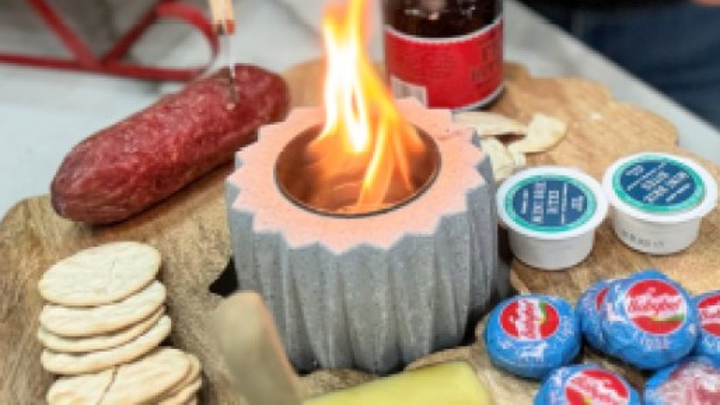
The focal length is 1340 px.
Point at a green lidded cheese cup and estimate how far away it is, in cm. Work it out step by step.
Position in the image: (659, 201)
Edge pixels: (604, 192), (716, 205)
Size in pixels = √((716 - 604)² + (205 - 192)²) = 113 px
True size ≈ 6.0 cm
Distance = focal length · true size / size in pixels = 1340 · 6.0 / 113 = 71.2 cm
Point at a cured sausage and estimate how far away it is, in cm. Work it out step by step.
Position in the image: (167, 146)
Edge pixels: (55, 208), (282, 81)
Size in pixels = √((282 - 55)² + (208 - 81)²) = 260 px
True size ≈ 14.6 cm
Distance = focal length · true size / size in pixels = 1340 · 14.6 / 260 = 75.2 cm
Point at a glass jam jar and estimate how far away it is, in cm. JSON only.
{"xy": [444, 24], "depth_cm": 79.9}
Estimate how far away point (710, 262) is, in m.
0.714
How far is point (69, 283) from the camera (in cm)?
68.6
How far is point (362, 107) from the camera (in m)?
0.689
